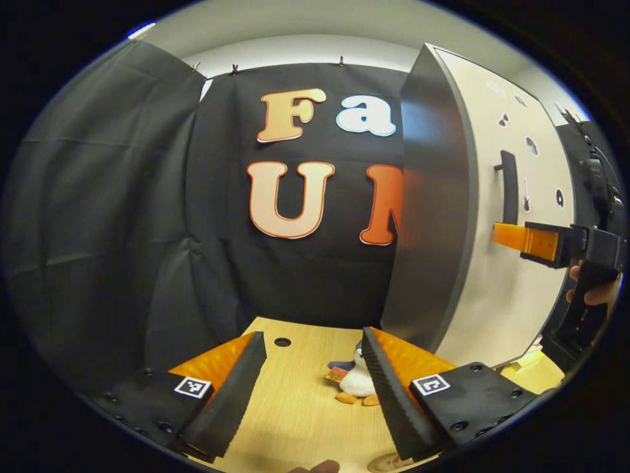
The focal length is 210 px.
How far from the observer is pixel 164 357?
1.937ft

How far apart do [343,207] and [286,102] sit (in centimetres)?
57.6

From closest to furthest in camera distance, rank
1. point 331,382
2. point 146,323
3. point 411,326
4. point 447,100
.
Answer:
1. point 447,100
2. point 411,326
3. point 331,382
4. point 146,323

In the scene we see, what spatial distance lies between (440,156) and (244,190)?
0.682 meters

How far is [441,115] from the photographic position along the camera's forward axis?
28.2 centimetres

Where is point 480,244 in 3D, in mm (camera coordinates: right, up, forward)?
(238, -12, 238)

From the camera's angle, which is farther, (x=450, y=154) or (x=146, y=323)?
(x=146, y=323)

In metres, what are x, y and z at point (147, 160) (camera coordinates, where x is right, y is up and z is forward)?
(-0.599, 0.313, 0.537)

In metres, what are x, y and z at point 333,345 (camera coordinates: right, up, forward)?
(0.062, -0.425, 0.641)

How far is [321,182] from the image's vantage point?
0.741 m

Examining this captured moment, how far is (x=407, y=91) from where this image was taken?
44.4 centimetres

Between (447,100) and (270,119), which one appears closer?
(447,100)

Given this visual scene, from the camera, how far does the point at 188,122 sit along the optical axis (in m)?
0.671

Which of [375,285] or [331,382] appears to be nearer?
[331,382]

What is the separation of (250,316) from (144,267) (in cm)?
52.5

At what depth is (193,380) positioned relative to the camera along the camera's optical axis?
65 millimetres

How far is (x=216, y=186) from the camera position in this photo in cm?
76.9

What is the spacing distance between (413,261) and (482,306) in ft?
0.698

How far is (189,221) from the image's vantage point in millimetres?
754

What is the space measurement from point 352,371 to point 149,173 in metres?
0.932

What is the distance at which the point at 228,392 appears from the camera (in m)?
0.066

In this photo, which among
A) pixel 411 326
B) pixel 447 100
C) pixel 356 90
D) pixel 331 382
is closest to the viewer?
pixel 447 100

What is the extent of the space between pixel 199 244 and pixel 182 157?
0.416 meters
